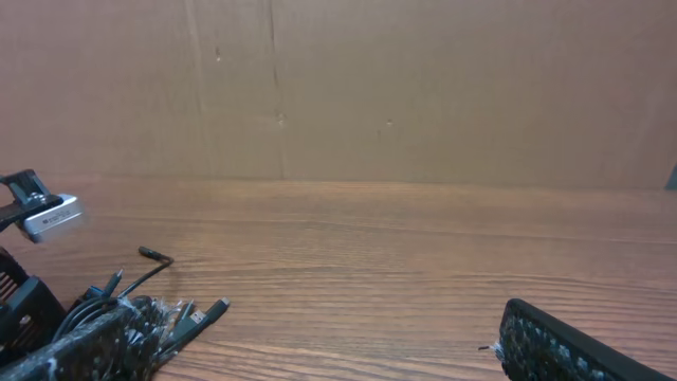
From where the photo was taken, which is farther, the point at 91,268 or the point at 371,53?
the point at 371,53

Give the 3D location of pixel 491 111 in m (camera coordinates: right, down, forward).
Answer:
(0.256, -0.127, 0.561)

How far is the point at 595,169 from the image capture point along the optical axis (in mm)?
580

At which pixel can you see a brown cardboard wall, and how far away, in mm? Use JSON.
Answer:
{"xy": [423, 85], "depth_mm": 558}

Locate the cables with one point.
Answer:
[180,312]

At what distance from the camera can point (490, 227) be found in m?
0.48

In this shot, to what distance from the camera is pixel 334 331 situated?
0.32 meters

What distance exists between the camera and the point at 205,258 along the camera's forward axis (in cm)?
42.8

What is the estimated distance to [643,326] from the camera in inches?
12.53

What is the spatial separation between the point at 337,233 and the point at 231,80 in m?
0.33

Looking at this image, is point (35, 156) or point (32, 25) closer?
point (32, 25)

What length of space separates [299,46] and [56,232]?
1.381ft

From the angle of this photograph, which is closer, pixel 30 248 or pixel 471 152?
pixel 30 248

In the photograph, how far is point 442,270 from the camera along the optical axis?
398 millimetres

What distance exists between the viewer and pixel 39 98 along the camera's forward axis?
2.129 feet

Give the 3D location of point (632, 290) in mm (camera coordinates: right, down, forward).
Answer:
(315, 108, 361)

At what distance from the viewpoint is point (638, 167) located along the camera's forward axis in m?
0.57

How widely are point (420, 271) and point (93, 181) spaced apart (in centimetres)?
64.4

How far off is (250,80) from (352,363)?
47.6 centimetres
